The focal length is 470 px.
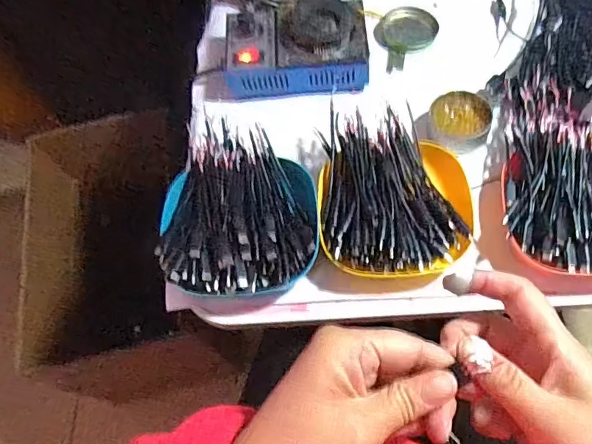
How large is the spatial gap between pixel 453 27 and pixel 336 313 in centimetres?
38.1

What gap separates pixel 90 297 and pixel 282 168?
2.560 ft

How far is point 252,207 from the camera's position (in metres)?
0.43

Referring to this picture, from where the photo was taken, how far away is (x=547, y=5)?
539 millimetres

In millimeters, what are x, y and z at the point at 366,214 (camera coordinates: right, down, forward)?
(61, -5, 397)

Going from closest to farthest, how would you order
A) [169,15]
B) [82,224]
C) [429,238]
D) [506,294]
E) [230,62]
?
[506,294] → [429,238] → [230,62] → [169,15] → [82,224]

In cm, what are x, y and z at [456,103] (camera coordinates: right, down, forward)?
(16.7, -12.1, 48.1)

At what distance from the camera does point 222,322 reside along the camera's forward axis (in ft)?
1.37

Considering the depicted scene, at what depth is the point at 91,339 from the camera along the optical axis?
3.547 feet

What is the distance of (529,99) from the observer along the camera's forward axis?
43.8cm

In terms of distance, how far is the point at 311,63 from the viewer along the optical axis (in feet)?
1.68

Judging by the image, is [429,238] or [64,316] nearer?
[429,238]

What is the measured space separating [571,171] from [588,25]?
19.0 centimetres

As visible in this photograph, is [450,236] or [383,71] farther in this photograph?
[383,71]

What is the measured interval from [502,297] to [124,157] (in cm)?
97.9

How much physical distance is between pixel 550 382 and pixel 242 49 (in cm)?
43.9

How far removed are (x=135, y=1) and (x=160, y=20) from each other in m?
0.04

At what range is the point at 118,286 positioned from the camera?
1.13 metres

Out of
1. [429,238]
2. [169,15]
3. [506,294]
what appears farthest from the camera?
[169,15]

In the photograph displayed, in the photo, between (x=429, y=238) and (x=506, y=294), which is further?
(x=429, y=238)

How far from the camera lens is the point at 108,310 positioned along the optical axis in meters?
1.12

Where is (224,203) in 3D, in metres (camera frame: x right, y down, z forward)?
(-0.060, -0.014, 0.431)
